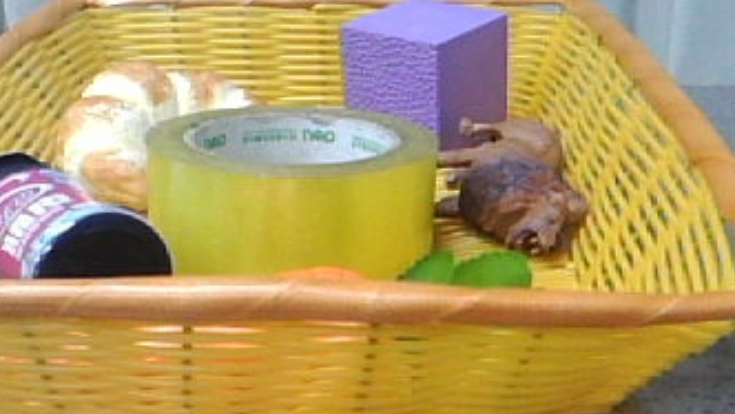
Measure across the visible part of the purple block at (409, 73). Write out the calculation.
Actual size ≈ 8.0 cm
Opposite edges: (346, 73), (508, 73)
Size in the image = 508 − 346 = 162 px
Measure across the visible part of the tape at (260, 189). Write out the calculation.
Actual size ≈ 10.2 cm
Opposite edges: (148, 189), (432, 192)
Size in the image = √((432 − 148)² + (192 − 189)²) = 284 px
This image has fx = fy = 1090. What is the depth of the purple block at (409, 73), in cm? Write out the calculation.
Depth = focal length × actual size / size in the image = 1090 × 8.0 / 162 = 53.8 cm
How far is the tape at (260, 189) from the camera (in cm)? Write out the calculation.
Depth = focal length × actual size / size in the image = 1090 × 10.2 / 284 = 39.1 cm
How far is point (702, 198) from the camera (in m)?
0.330
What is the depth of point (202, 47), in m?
0.590
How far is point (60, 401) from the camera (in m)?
0.282
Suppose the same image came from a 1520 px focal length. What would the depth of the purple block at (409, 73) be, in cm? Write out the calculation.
Depth = focal length × actual size / size in the image = 1520 × 8.0 / 162 = 75.1 cm
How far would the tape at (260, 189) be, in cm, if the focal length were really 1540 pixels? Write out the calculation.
Depth = focal length × actual size / size in the image = 1540 × 10.2 / 284 = 55.3 cm
